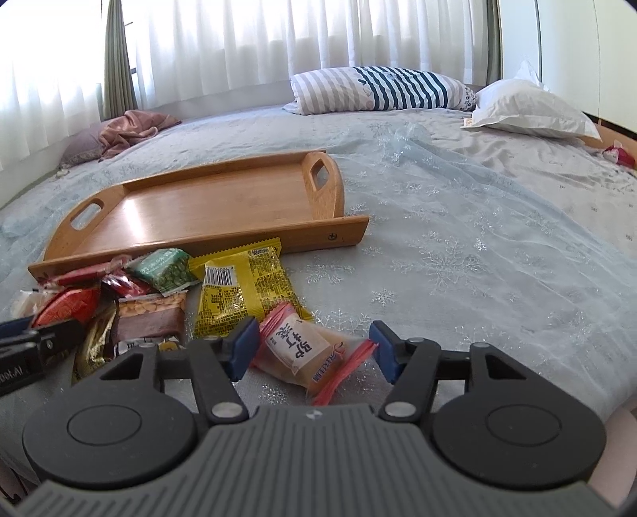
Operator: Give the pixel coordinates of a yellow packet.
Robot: (243,290)
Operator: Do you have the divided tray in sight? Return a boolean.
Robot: False
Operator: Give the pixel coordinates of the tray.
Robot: (198,242)
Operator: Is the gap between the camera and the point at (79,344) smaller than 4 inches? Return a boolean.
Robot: False
